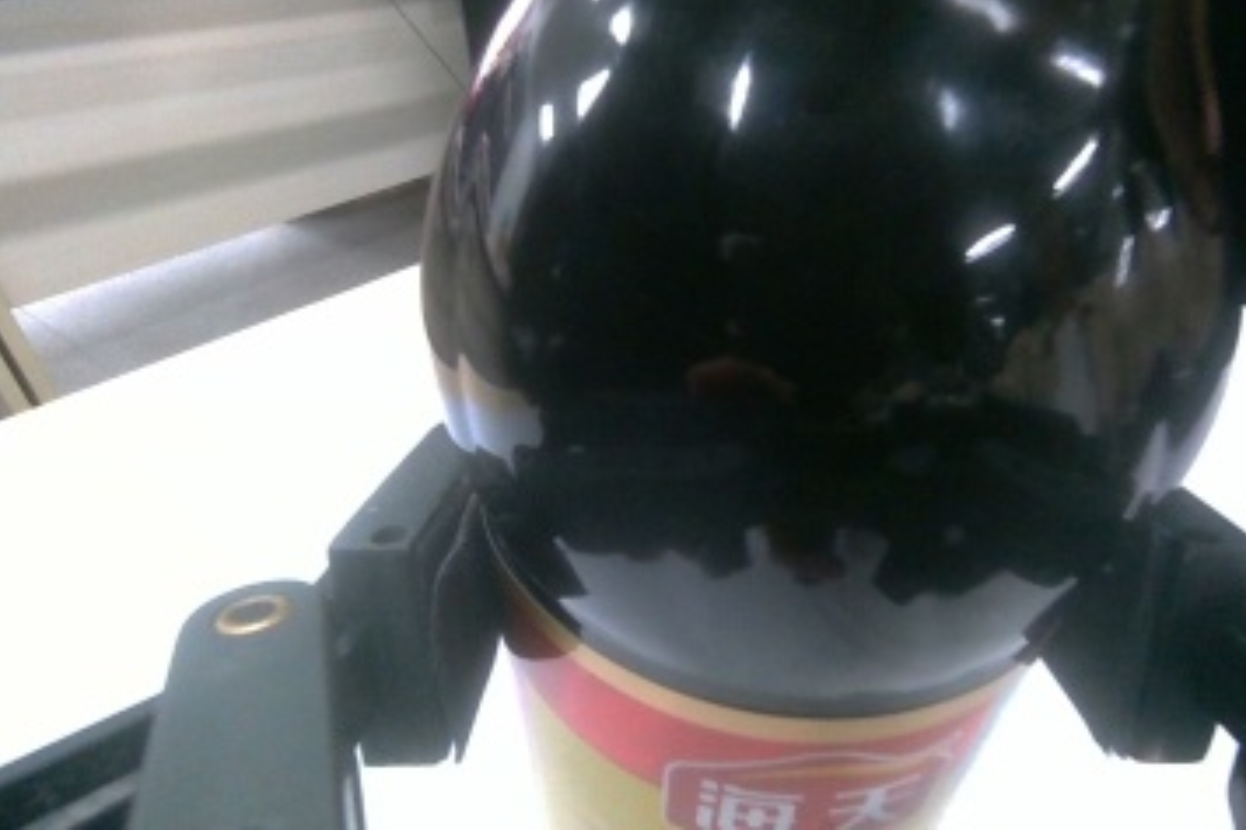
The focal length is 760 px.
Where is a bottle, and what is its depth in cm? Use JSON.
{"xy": [834, 313], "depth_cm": 4.9}
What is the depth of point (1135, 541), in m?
0.073
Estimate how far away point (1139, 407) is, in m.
0.056
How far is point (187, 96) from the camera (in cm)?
120.2
